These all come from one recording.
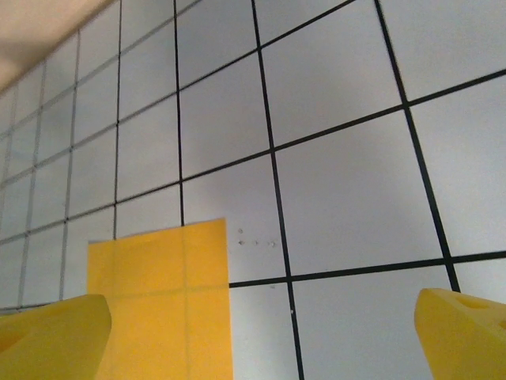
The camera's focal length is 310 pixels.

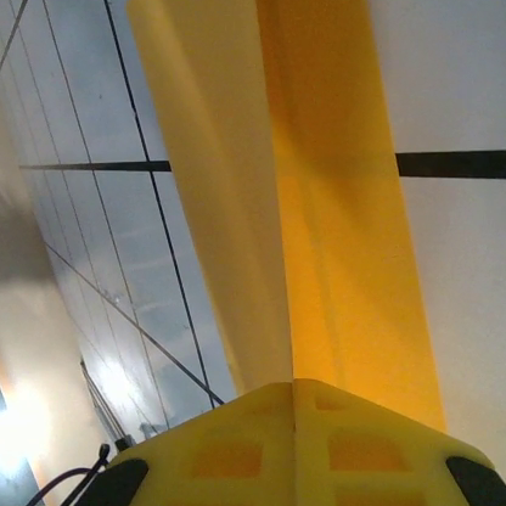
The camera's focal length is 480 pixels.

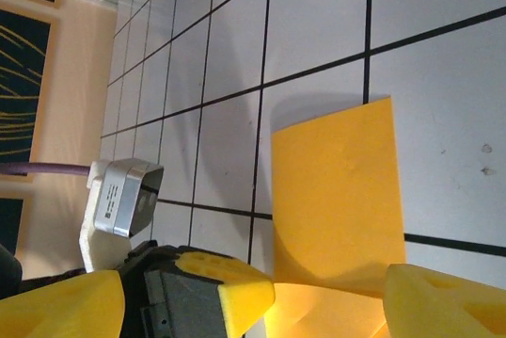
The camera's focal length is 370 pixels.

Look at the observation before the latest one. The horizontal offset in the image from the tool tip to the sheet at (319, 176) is 0.005m to the right.
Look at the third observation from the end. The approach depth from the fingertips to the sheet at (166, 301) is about 0.139m.
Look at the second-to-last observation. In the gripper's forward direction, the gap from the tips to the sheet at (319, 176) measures 0.022m.
